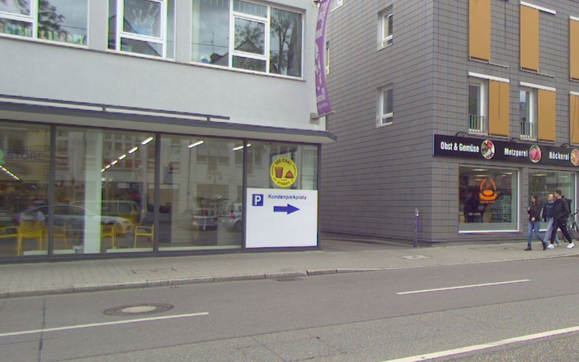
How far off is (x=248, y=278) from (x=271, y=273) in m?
0.70

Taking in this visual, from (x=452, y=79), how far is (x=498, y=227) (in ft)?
17.1

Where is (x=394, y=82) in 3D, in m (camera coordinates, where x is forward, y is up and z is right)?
(17.92, 3.31, 3.68)

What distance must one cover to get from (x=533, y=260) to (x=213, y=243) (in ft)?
26.5

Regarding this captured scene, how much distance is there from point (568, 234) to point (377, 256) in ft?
24.4

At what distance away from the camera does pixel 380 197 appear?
18659 mm

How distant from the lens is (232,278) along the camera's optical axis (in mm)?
9719

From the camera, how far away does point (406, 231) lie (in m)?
17.1

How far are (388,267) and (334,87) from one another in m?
12.3

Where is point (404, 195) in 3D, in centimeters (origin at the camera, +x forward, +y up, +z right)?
(1732, -45, 390)

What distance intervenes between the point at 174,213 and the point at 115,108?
20.2 feet

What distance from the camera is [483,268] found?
10.4 m

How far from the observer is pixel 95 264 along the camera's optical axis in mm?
11212

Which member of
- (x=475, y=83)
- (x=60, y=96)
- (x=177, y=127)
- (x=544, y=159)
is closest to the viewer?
(x=60, y=96)

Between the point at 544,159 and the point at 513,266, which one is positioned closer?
the point at 513,266

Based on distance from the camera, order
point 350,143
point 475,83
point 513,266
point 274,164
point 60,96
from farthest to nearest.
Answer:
point 350,143 > point 475,83 > point 274,164 > point 60,96 > point 513,266

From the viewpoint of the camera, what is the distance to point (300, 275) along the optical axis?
34.1 feet

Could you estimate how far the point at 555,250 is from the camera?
46.1ft

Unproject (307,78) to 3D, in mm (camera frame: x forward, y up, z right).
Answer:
(14732, 2763, 540)

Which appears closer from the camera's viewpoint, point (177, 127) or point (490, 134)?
point (177, 127)

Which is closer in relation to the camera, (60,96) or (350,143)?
(60,96)

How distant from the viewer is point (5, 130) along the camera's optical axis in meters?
15.4

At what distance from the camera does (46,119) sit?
1234cm
